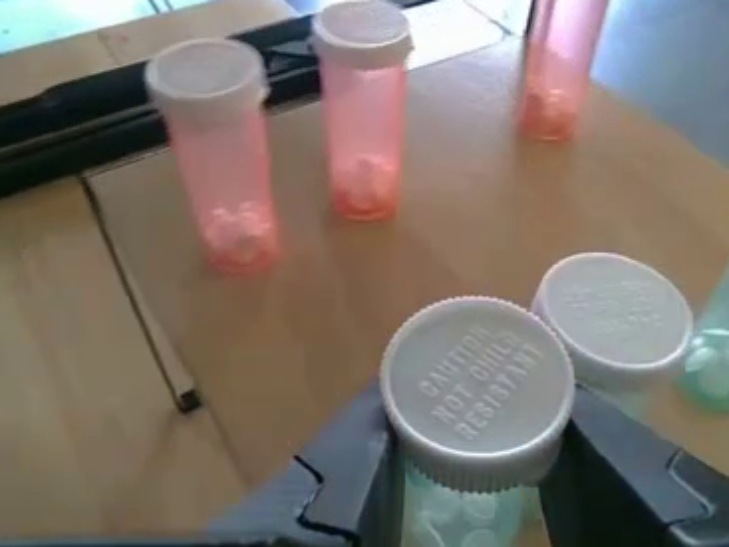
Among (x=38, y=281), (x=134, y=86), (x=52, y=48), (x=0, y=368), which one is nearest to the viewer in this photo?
(x=0, y=368)

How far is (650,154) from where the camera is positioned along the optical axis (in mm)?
234

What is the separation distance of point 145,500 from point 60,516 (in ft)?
0.12

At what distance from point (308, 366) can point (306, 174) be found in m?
0.08

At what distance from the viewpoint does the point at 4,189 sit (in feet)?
1.43

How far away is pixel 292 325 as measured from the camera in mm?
181

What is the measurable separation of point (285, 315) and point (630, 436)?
4.72 inches

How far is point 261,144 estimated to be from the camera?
0.17 metres

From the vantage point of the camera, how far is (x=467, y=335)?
0.09 meters

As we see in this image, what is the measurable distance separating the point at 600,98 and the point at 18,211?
0.36m

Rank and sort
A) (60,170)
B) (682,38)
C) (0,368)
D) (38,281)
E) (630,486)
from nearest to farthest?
(630,486), (0,368), (38,281), (60,170), (682,38)

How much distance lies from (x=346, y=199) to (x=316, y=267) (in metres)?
0.03

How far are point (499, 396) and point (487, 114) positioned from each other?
0.18 meters

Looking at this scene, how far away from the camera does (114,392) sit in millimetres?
337

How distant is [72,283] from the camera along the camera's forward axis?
1.269 ft

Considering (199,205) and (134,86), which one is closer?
(199,205)

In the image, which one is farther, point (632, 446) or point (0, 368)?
point (0, 368)

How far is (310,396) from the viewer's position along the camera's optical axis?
0.544 feet

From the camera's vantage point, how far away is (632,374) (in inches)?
4.05

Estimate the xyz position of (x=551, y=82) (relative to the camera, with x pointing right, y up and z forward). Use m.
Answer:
(0.067, 0.068, 0.228)

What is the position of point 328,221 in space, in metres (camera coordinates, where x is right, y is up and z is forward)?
(-0.011, 0.016, 0.209)

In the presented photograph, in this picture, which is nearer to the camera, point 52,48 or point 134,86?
point 134,86

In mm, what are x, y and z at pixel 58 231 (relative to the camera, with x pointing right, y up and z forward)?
(-189, 26, 415)
